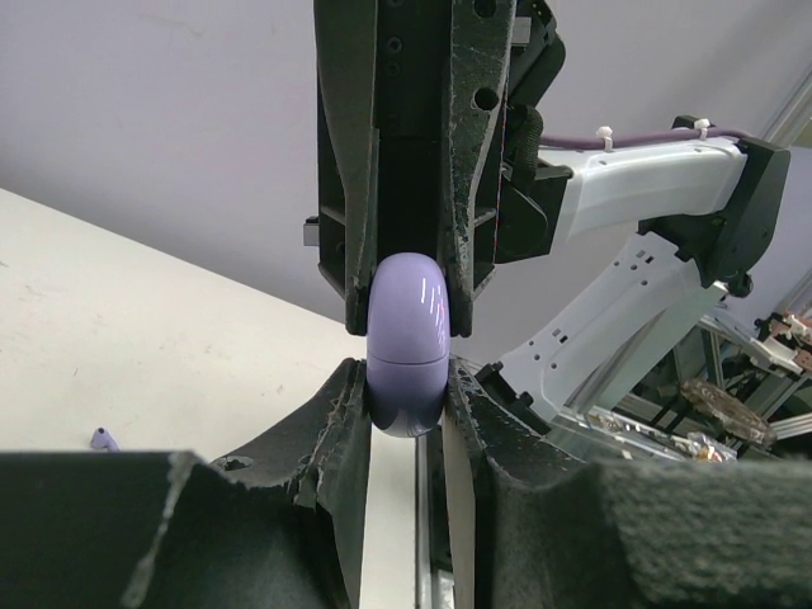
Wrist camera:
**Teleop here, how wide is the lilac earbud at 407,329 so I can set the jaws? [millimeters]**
Probably around 20mm.

